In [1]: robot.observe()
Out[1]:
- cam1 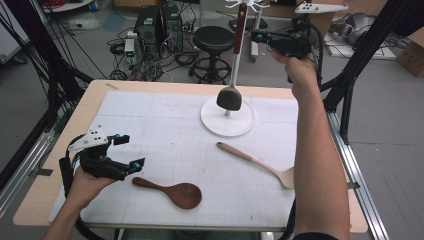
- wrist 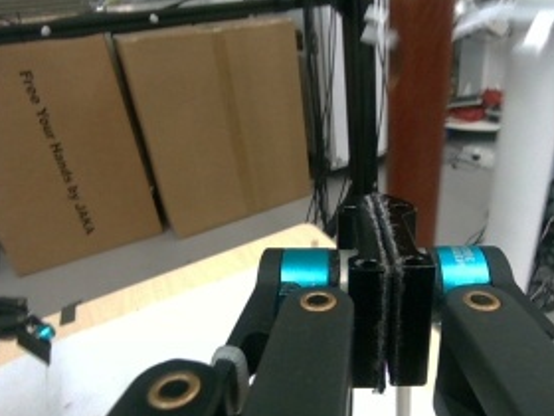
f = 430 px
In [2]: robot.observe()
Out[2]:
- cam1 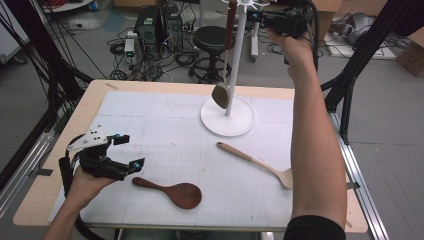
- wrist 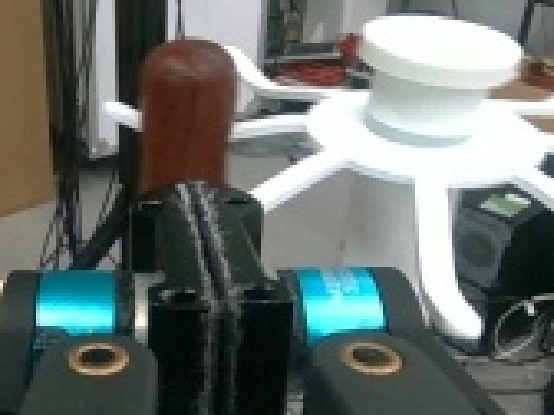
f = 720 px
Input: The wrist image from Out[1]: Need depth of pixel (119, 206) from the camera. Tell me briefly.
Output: From where the picture was taken, pixel (119, 206) is about 203 cm away.
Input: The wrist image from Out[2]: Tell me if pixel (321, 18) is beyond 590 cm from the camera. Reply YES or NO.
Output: NO
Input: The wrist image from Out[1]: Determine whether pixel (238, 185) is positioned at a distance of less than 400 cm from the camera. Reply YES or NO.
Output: YES
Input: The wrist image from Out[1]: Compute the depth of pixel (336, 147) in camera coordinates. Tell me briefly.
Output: Pixel (336, 147) sits 223 cm from the camera.
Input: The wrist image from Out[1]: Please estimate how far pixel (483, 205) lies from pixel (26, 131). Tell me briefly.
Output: The distance from pixel (483, 205) to pixel (26, 131) is 202 cm.
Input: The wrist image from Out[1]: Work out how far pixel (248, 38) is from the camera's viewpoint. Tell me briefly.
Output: The distance between the lens and pixel (248, 38) is 188 cm.
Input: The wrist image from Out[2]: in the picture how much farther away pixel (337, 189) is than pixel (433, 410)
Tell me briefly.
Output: The depth gap between pixel (433, 410) and the farther pixel (337, 189) is 244 cm.
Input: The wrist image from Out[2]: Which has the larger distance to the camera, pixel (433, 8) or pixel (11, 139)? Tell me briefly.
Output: Of pixel (433, 8) and pixel (11, 139), the camera is farther from pixel (433, 8).
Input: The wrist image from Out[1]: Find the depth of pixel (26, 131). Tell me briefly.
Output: From where the picture was taken, pixel (26, 131) is about 176 cm away.
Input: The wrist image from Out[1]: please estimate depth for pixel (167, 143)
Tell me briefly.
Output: Along the camera's viewing axis, pixel (167, 143) is 191 cm out.
